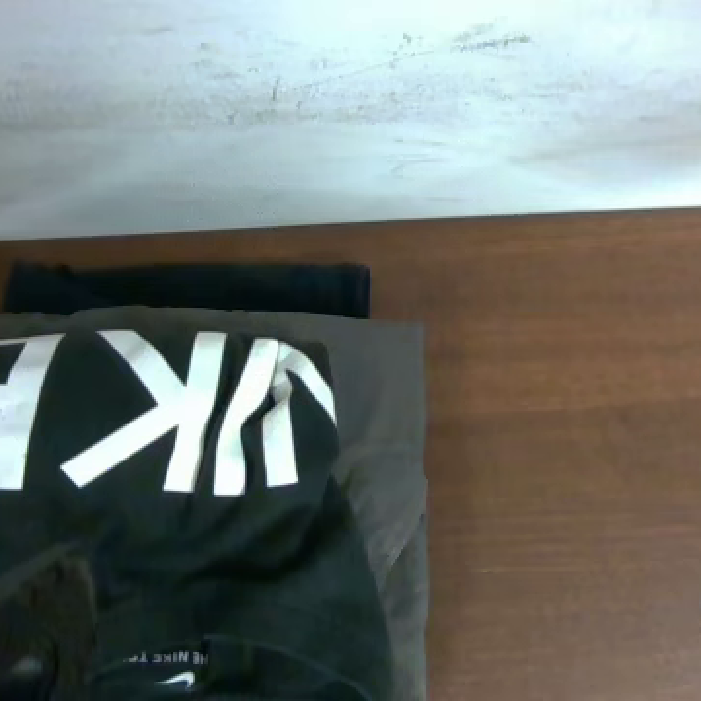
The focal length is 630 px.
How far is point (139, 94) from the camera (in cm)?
32.7
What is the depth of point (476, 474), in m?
0.414
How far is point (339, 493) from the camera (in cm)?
31.0
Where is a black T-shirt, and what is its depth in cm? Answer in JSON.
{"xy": [133, 441], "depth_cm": 28.5}
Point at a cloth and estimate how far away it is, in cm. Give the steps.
Position in the image: (219, 285)
Endpoints: (7, 286), (369, 291)
Apparent size = sqrt((369 - 7)^2 + (291 - 286)^2) = 362 px
Real size: about 25.0 cm
Depth = focal length * real size / apparent size = 630 * 25.0 / 362 = 43.5 cm
